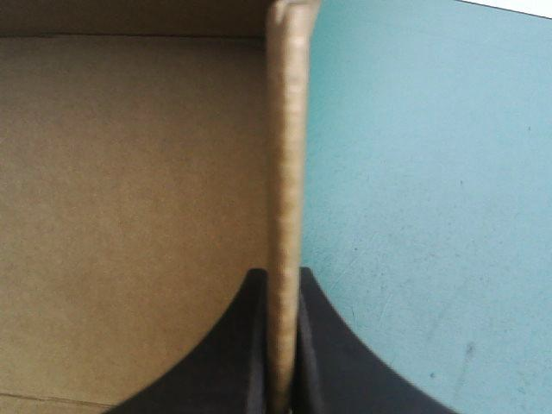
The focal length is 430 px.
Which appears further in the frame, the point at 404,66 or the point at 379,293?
the point at 404,66

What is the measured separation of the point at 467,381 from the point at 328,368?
1.078 feet

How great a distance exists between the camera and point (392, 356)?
0.354m

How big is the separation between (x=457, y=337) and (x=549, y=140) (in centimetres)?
20.9

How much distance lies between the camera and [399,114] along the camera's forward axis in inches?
17.15

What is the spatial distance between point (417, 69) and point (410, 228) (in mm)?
176

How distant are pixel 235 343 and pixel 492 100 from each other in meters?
0.431

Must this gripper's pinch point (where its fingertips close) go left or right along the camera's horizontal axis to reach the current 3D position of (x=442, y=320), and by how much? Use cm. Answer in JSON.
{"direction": "right", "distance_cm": 13.9}

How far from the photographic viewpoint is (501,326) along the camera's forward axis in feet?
1.160

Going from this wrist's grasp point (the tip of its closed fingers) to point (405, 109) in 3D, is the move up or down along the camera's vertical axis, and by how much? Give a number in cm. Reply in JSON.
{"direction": "up", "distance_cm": 11.2}

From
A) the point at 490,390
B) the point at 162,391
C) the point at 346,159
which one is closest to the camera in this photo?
the point at 162,391

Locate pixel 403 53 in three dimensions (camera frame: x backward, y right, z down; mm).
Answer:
(-461, 138, -143)

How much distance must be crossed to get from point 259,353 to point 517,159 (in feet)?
1.324

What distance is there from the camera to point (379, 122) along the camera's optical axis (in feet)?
1.427

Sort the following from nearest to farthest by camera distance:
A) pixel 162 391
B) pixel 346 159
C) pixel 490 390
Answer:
1. pixel 162 391
2. pixel 490 390
3. pixel 346 159

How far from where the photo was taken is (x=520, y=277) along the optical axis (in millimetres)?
366

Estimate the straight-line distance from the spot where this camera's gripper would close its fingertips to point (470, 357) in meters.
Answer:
0.294

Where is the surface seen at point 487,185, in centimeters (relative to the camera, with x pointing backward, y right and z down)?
(-39.9, 19.8, -0.2)

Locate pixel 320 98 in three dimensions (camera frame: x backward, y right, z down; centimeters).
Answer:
(-45.2, 4.8, -9.4)

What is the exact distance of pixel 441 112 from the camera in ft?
1.414

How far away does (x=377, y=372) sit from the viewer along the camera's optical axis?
7.2 cm

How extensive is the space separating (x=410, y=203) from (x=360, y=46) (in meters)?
0.187

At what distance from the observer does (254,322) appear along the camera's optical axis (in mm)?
89

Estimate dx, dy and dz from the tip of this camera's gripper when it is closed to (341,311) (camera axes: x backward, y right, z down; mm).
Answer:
(-249, 56, 76)

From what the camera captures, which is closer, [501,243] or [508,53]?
[501,243]

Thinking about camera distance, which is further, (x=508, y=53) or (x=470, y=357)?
(x=508, y=53)

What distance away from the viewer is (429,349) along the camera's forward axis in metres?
0.353
